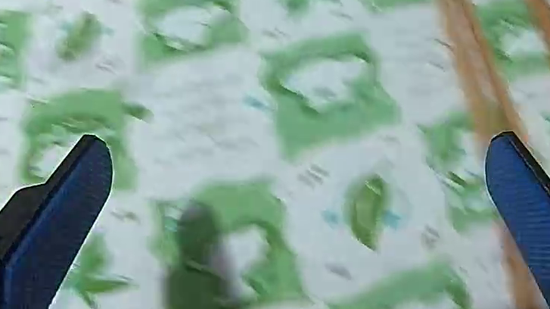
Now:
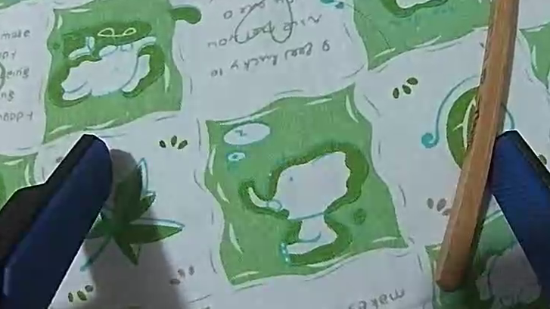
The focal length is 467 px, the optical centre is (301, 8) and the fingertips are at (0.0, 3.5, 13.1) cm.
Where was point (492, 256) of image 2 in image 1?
out of view
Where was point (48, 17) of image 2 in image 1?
[22, 106]
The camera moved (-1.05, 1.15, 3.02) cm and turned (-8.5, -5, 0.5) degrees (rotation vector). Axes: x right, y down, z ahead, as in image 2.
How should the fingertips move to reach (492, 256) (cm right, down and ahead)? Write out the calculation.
Same point in image 1: out of view, so can't triangulate
Estimated depth ≈ 9.7 cm
Right of the camera ≈ 4.7 cm
Down from the camera ≈ 6.1 cm
Offset = (right, down, depth) − fingertips = (4.7, 6.1, 9.7) − (0.0, 3.5, 13.1) = (4.7, 2.6, -3.4) cm
Between the fingers? maybe
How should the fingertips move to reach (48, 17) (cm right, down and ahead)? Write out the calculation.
Same point in image 1: (22, 106)
Lens distortion: too large to triangulate
Estimated depth ≈ 13.6 cm
Right of the camera ≈ -8.2 cm
Down from the camera ≈ 0.3 cm
Offset = (right, down, depth) − fingertips = (-8.2, 0.3, 13.6) − (0.0, 3.5, 13.1) = (-8.2, -3.2, 0.5) cm
Between the fingers? no
